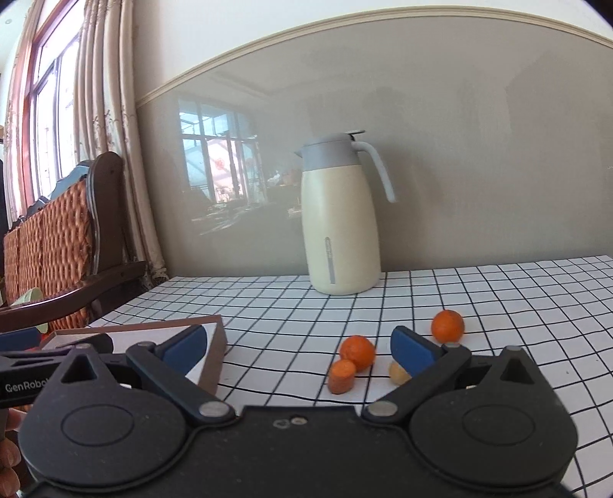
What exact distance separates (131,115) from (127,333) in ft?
2.13

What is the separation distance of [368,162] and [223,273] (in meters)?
0.45

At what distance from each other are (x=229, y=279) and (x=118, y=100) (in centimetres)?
65.4

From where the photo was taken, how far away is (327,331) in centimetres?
37.8

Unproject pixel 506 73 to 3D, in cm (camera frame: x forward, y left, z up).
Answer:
(37.0, -42.1, 38.1)

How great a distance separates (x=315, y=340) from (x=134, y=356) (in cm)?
30.3

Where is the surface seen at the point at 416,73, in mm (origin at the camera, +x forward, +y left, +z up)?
(445, -231, 372)

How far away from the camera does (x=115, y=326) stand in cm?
36.0

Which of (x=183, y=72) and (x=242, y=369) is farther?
(x=183, y=72)

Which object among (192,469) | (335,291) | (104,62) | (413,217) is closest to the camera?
(192,469)

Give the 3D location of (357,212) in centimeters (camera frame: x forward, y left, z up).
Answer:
(44.9, -9.2, 7.7)

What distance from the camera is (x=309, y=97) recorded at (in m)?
0.53

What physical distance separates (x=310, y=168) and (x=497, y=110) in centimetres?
40.5

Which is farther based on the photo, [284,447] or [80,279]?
[80,279]

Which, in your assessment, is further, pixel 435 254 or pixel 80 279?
pixel 80 279

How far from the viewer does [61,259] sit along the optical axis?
2.210ft

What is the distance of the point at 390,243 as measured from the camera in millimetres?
563

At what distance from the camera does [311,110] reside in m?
0.54

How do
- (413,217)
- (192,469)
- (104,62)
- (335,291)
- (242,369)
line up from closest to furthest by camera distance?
(192,469) < (242,369) < (335,291) < (413,217) < (104,62)

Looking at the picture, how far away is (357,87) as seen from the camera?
0.49 m

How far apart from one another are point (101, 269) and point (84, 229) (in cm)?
12.5

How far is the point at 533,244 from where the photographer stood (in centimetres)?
44.9

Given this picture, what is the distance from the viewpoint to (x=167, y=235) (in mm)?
767
